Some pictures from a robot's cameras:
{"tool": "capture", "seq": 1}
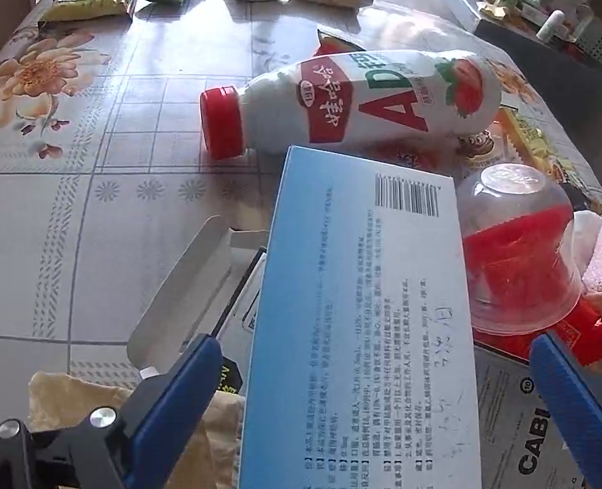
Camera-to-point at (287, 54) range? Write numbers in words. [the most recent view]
twelve inches
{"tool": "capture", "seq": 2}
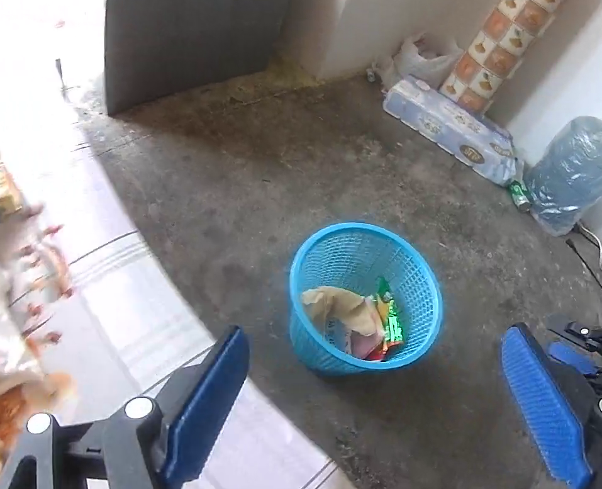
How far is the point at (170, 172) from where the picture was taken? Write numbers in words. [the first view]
eight inches
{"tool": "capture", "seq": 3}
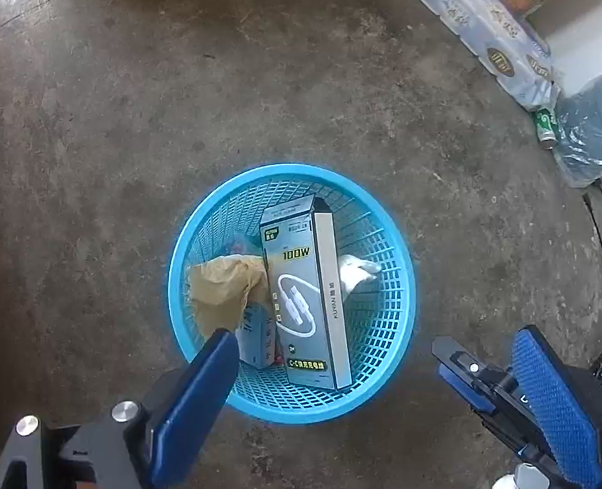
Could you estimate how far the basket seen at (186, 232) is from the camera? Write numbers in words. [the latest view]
fourteen inches
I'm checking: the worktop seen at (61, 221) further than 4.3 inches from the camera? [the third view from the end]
yep
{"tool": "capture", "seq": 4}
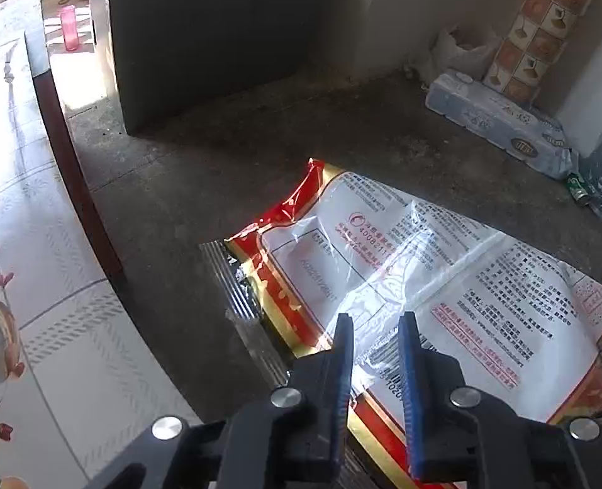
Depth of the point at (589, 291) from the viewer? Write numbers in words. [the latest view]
six inches
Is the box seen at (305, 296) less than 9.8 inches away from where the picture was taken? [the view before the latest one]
nope
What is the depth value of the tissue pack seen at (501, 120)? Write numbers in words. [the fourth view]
forty inches
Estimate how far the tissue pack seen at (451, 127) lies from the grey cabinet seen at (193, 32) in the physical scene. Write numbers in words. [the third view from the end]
thirty-three inches
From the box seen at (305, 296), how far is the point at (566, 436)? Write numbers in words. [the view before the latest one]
thirteen inches
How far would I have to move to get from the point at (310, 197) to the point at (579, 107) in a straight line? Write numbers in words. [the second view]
forty-two inches
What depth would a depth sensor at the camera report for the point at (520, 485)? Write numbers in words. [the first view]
five inches
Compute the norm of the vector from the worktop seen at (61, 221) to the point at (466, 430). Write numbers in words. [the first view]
eight inches
